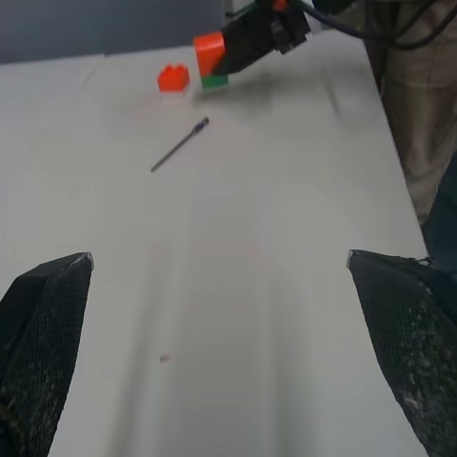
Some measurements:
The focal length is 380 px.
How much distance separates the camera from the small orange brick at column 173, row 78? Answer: 481 mm
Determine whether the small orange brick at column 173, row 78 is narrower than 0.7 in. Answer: no
